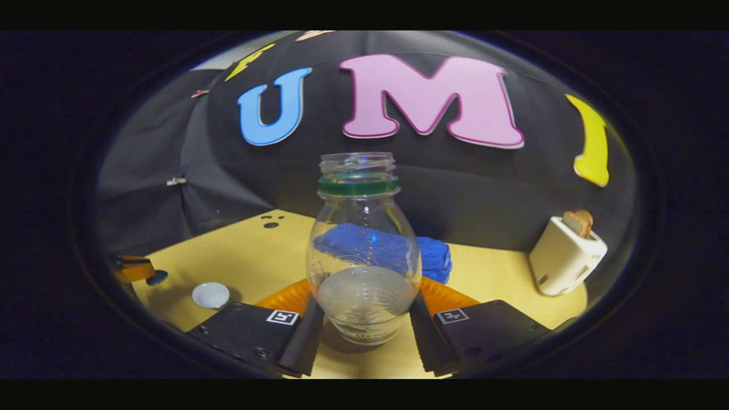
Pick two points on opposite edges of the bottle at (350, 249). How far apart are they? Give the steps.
Physical span ≈ 6.0 cm
Endpoints: (307, 251), (418, 247)
Apparent span = √((418 - 307)² + (251 - 247)²) = 111 px
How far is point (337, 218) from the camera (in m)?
0.088
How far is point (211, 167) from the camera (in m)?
0.612
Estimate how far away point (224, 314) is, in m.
0.065
